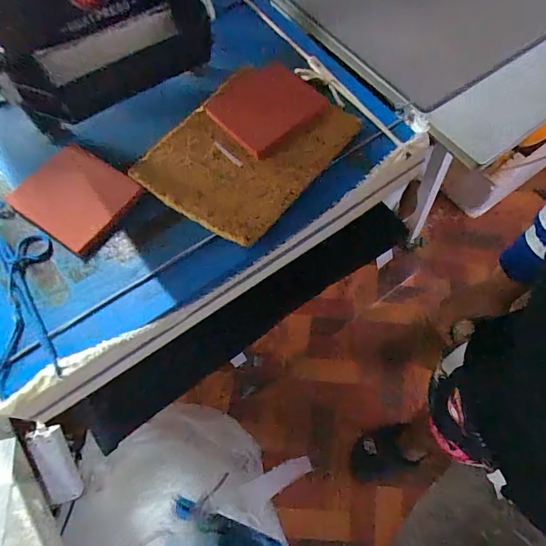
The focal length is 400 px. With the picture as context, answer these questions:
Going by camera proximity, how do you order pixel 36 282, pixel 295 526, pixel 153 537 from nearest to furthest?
pixel 36 282
pixel 153 537
pixel 295 526

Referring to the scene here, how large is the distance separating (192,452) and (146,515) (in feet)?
0.437

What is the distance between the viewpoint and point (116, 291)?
32.9 centimetres

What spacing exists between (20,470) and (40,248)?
0.355 m

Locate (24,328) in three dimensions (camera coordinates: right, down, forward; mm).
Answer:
(-182, 42, 320)

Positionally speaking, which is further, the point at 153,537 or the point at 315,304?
the point at 315,304

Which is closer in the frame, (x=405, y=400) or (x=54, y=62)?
(x=54, y=62)

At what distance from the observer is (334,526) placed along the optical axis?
112.5cm

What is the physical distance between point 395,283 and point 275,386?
0.552m

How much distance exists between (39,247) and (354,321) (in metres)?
1.148

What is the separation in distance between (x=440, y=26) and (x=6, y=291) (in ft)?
4.131

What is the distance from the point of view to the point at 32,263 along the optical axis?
346mm

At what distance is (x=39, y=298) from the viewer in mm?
332

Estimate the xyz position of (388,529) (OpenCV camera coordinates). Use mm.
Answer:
(345, 755, 1133)

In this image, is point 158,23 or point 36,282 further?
point 36,282

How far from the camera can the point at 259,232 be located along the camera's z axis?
12.68 inches

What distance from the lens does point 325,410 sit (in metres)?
1.261

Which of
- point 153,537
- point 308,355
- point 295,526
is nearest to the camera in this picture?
point 153,537

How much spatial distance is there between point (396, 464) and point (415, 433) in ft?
0.353

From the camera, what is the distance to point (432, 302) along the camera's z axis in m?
1.352

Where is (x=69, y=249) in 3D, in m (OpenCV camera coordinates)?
(-0.163, -0.019, 0.347)

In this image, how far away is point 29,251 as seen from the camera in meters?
0.351

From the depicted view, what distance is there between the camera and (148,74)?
278mm
